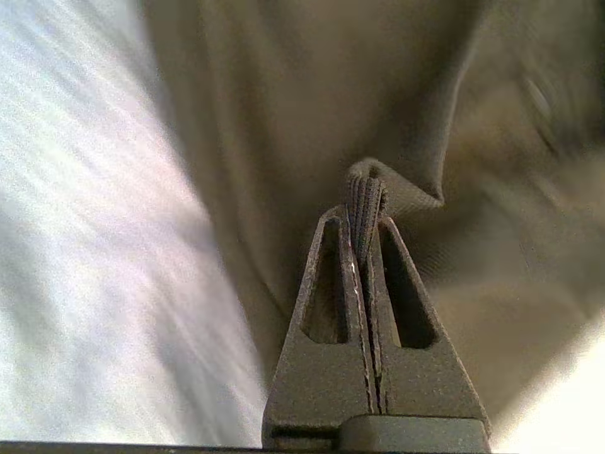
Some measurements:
Pixel 126,185 and pixel 157,415: distance?
Options: 20.6 centimeters | 10.0 centimeters
Answer: 10.0 centimeters
Depth estimate for pixel 4,274, please.
Options: 33.4 centimeters | 3.3 centimeters | 15.5 centimeters | 7.2 centimeters
Answer: 15.5 centimeters
Say the depth of pixel 40,412.
Options: 11.4 centimeters | 16.2 centimeters
Answer: 16.2 centimeters
